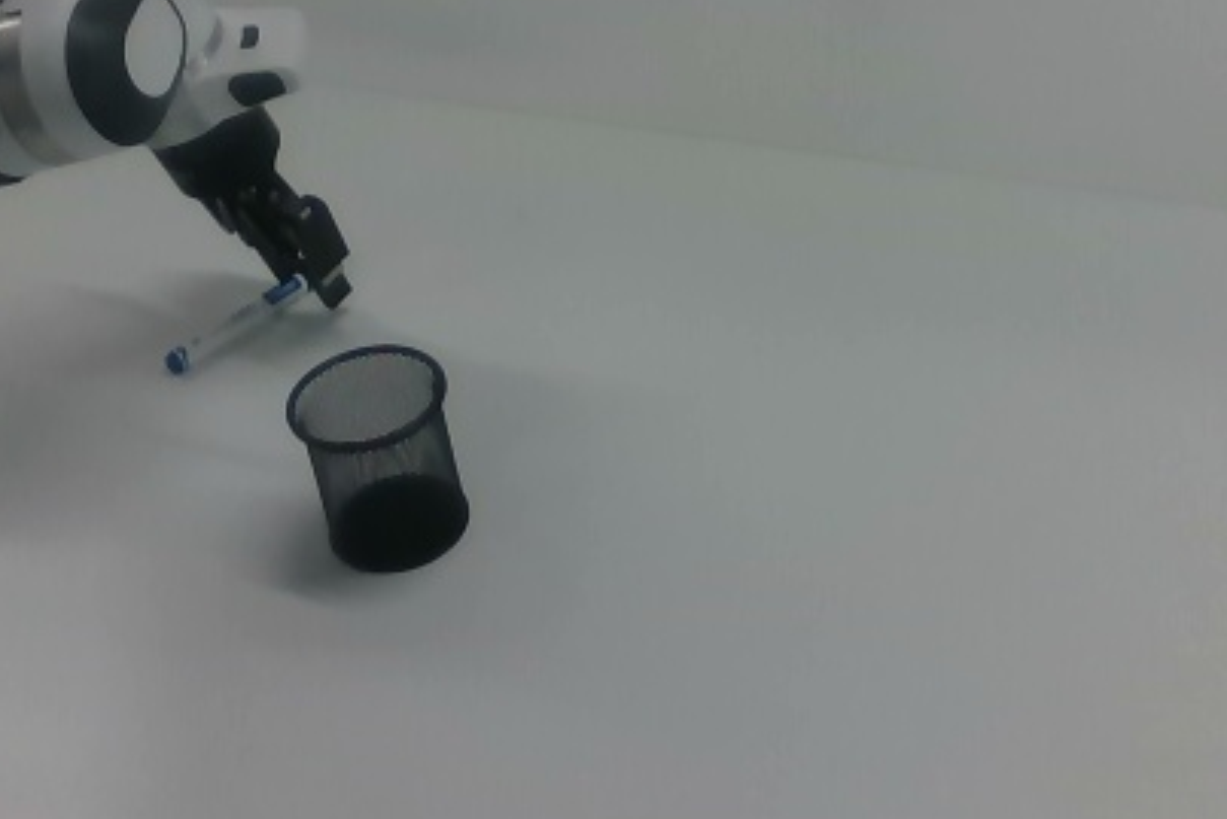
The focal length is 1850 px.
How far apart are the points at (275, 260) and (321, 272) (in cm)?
9.2
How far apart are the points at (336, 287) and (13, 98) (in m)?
0.30
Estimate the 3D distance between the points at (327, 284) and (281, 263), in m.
0.07
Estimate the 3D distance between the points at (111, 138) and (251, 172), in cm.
16.5
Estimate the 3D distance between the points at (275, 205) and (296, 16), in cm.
12.5
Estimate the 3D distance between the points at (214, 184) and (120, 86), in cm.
17.1
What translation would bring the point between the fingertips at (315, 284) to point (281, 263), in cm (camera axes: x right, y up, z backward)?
-2.5, 1.5, -0.9
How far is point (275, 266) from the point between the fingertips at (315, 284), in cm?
3.2
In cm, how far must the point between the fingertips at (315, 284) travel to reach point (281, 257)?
3.2
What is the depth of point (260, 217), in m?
1.21
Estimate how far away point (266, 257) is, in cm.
128.3
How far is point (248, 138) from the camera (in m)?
1.17
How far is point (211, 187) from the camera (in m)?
1.17
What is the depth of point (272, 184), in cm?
118.7
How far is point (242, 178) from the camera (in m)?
1.17
